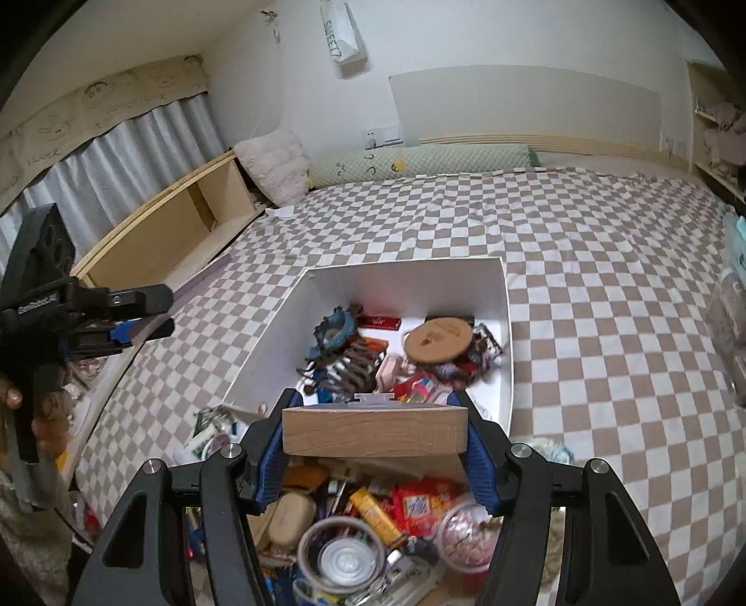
width (the round cork coaster) (millimeters):
100
more distant: the yellow packet or the square wooden block:
yellow packet
distance the yellow packet at (376, 514) to the square wooden block at (374, 432) (millimeters):
231
